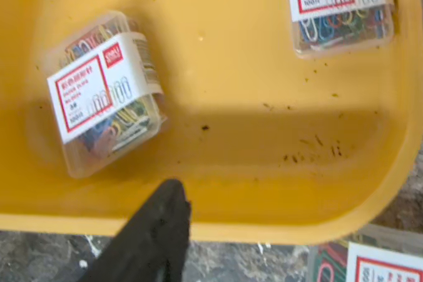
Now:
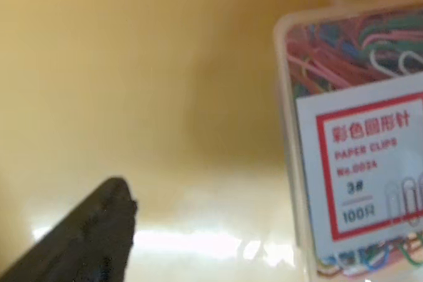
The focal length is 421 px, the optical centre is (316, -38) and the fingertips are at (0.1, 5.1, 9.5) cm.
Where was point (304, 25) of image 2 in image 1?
out of view
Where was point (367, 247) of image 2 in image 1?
[318, 18]
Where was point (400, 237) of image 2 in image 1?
[332, 14]
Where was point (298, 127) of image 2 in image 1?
out of view
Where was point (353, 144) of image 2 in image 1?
out of view
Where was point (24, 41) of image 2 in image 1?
out of view
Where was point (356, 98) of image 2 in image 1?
out of view
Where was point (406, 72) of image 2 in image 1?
out of view
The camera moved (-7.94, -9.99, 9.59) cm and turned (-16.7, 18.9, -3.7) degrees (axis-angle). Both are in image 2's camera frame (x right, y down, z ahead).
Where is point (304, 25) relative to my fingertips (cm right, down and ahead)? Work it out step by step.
Same point in image 1: out of view, so can't triangulate
Estimated depth: about 10.6 cm
Right of the camera = (x - centre x) * depth / focal length = (304 - 316) * 10.6 / 421 = -0.3 cm
Down from the camera = (y - centre y) * depth / focal length = (25 - (-38)) * 10.6 / 421 = 1.6 cm
From the fingertips = (right, down, depth) - fingertips = (-0.3, 1.6, 10.6) - (0.1, 5.1, 9.5) = (-0.4, -3.5, 1.1) cm
Between the fingers? no
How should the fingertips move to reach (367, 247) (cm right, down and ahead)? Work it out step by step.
Same point in image 1: (318, 18)
Lens distortion: small
With the camera's turn undone = (318, 18) rotated by (16.7, -18.9, 3.7) degrees = (173, -112)
Parallax in y = -112 - 247 = -359 px
Pixels from centre = -112 - (-38) = -74 px
Depth = (focal length * move down - pixels from centre * move ahead) / parallax = (421 * (-9.99) - (-74) * 9.59) / (-359) = (-4205.79 - (-709.66)) / (-359) = -3496.13 / (-359) = 9.7 cm
Right of the camera: about 1.2 cm
Down from the camera: about 6.2 cm
From the fingertips = (right, down, depth) - fingertips = (1.2, 6.2, 9.7) - (0.1, 5.1, 9.5) = (1.1, 1.1, 0.2) cm
Between the fingers? maybe
